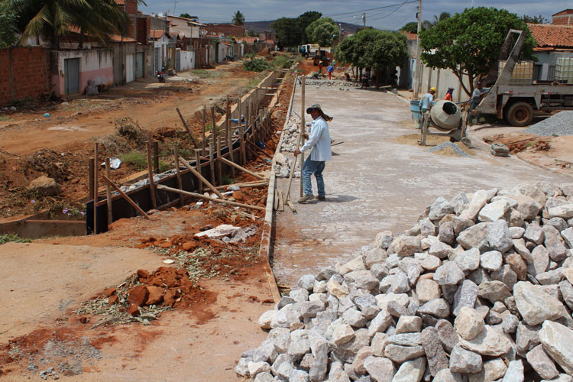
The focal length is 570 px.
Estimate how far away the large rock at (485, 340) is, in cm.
402.0
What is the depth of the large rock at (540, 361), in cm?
382.2
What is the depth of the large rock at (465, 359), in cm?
392.0
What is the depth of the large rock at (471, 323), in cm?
406.6
